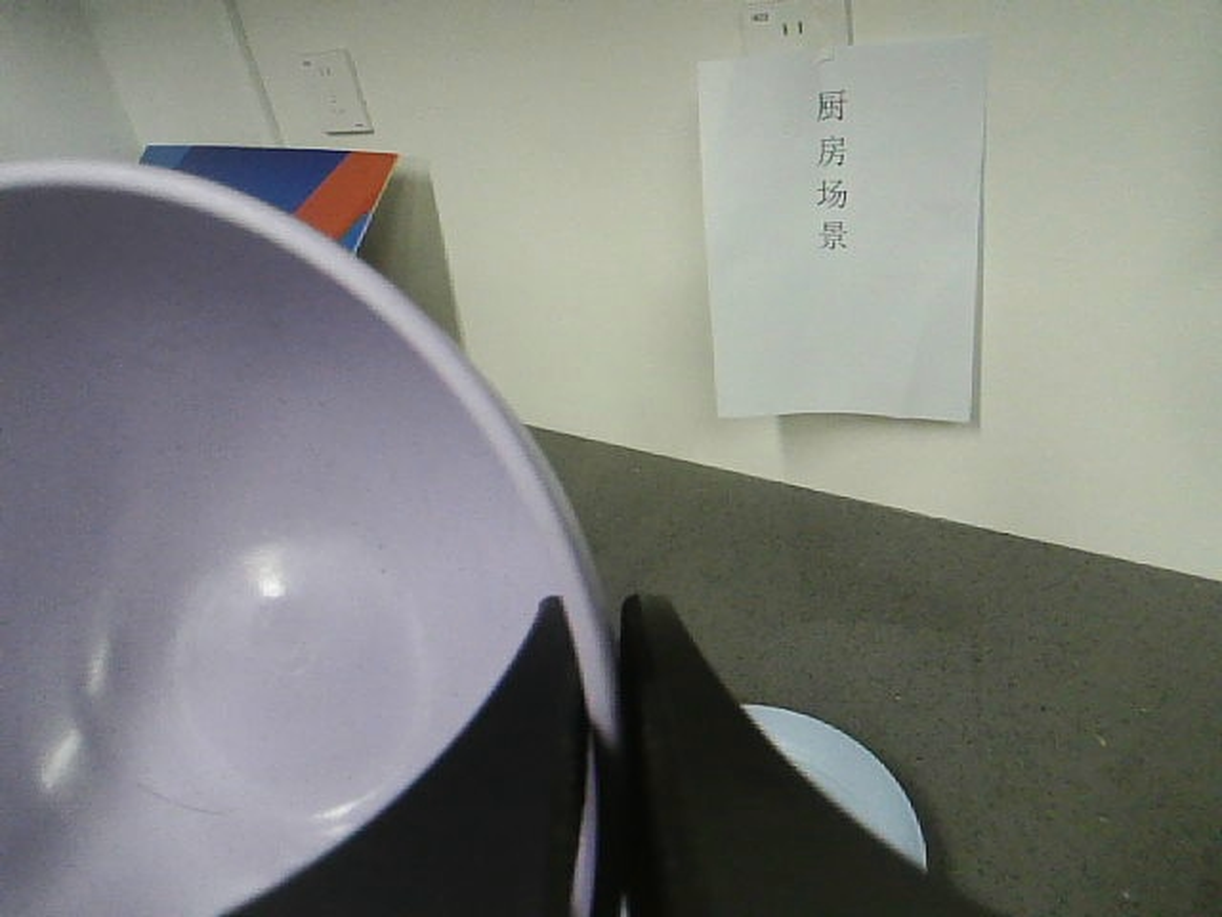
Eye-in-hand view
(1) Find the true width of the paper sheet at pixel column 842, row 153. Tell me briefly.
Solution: I'd estimate 20.8cm.
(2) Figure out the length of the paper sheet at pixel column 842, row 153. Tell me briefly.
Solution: About 29.9cm, I think.
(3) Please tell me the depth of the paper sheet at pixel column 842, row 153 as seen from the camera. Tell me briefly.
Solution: The paper sheet at pixel column 842, row 153 sits about 73.4cm away.
